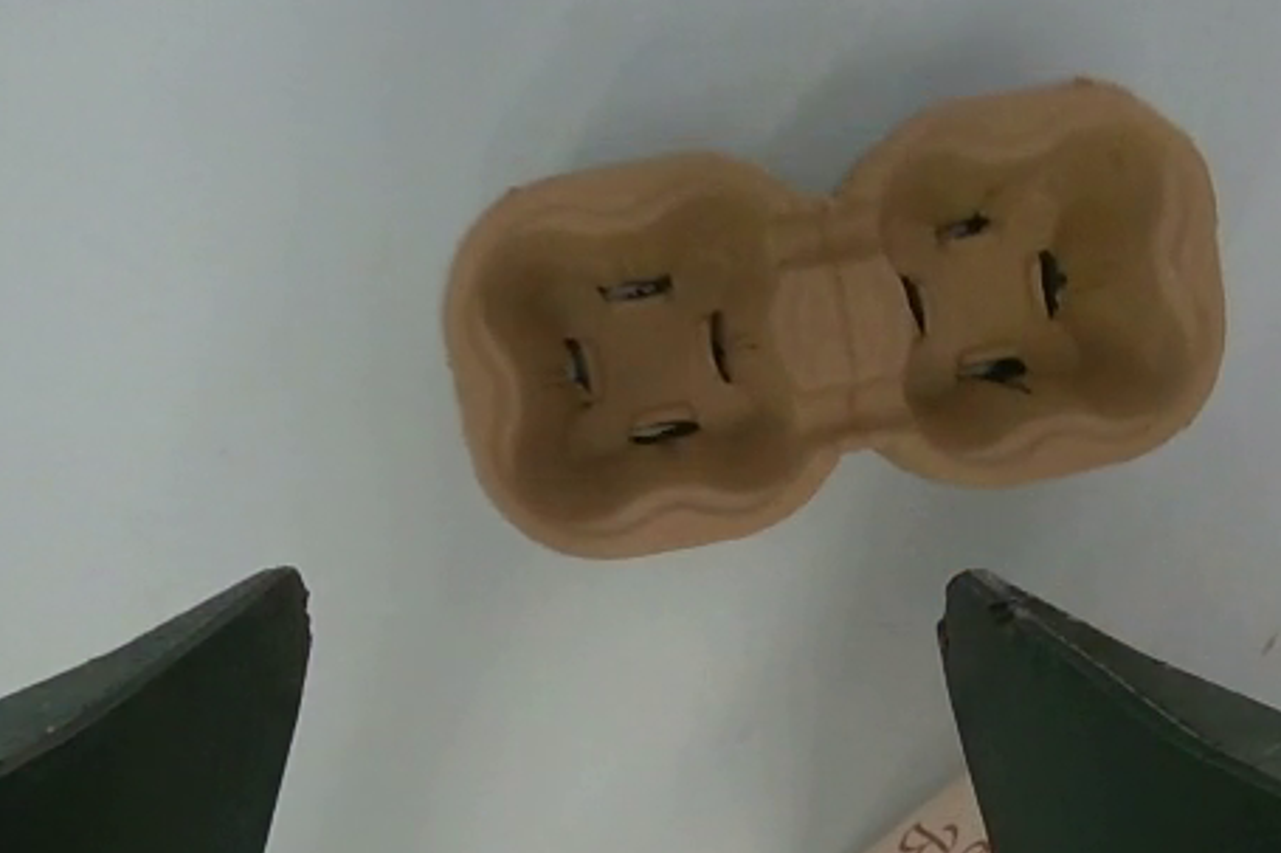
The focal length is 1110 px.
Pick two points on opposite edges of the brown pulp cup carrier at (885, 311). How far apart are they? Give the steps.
True size ≈ 21.2 cm
Endpoints: (459, 392), (1214, 249)
Size in the image = √((1214 − 459)² + (392 − 249)²) = 768 px
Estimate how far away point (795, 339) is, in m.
0.300
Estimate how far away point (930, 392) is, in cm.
33.4
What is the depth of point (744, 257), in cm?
32.2
